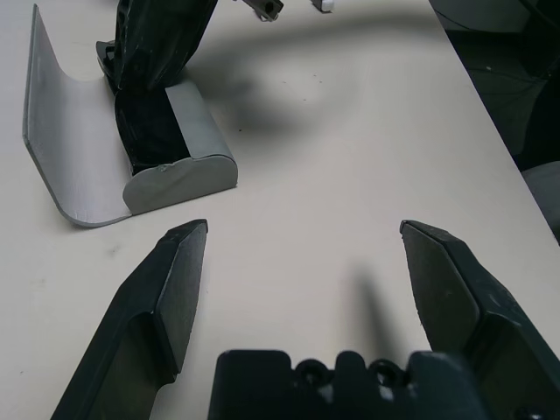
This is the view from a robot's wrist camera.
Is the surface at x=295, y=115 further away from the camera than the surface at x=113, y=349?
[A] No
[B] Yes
B
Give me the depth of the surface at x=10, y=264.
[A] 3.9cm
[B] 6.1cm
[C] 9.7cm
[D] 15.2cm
D
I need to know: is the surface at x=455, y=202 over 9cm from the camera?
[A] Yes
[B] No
A
